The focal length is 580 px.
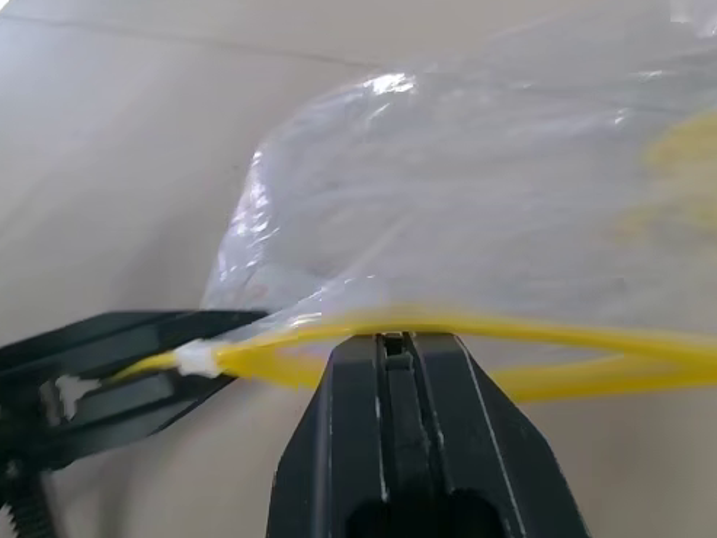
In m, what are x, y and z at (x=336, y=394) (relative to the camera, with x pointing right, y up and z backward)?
(-0.003, -0.016, -0.071)

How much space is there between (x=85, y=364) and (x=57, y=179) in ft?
0.571

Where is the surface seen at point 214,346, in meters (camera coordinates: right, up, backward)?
(-0.030, -0.016, -0.118)

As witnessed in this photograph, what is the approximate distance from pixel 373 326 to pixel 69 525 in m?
0.138

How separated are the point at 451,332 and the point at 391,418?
25 millimetres

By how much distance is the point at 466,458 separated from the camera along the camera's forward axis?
0.202 feet

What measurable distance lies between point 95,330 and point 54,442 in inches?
1.20

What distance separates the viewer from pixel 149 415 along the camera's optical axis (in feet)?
0.462

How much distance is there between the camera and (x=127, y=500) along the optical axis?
0.545 feet

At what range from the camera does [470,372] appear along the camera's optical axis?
0.073 meters

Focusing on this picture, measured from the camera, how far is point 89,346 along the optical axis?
13.8 centimetres

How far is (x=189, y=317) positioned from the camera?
0.142 meters

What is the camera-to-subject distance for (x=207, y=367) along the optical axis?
130 millimetres

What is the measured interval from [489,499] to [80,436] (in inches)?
4.67

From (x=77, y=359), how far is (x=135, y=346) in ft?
0.049

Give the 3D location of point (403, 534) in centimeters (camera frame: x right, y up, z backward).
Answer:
(0.5, -2.9, -6.1)

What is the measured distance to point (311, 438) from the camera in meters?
0.067

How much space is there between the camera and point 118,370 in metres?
0.142
